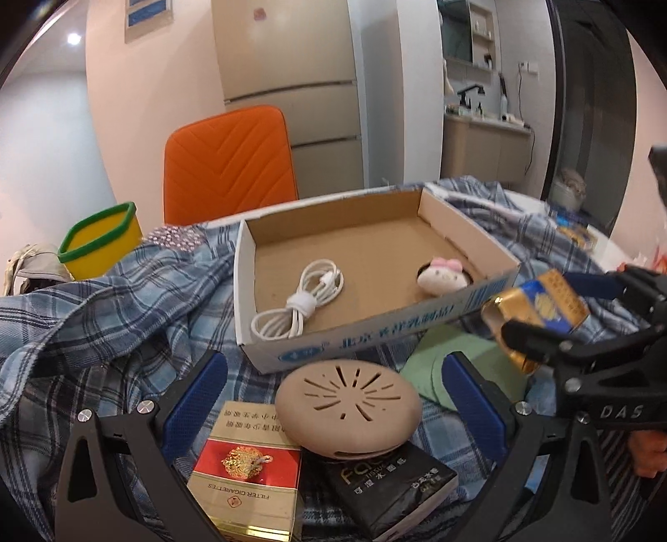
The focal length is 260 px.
(1) how far the spot at pixel 386,82 from the spot at pixel 527,411
Use m. Leave out the unit.
Solution: 1.43
(2) Does the camera see the spot at pixel 130,315 at a greater distance than the spot at pixel 446,85?
Solution: No.
(3) Camera distance of the spot at pixel 386,82 in m? Leave out the unit.
Solution: 1.01
(4) How much further from the lens than the spot at pixel 529,380 is the spot at pixel 374,187 in m? Leave out the unit.
Solution: 1.43
(5) Say how far the spot at pixel 129,337 is from the spot at pixel 130,315. Use m. Leave out the unit.
Solution: 0.03
(6) Depth-wise, which is further back, the spot at pixel 129,337 or the spot at pixel 527,411?
Solution: spot at pixel 129,337
(7) How far would I have to move to get from the spot at pixel 446,85 to the spot at pixel 374,187 in a straight line in m? Leave out the unit.
Solution: 0.82
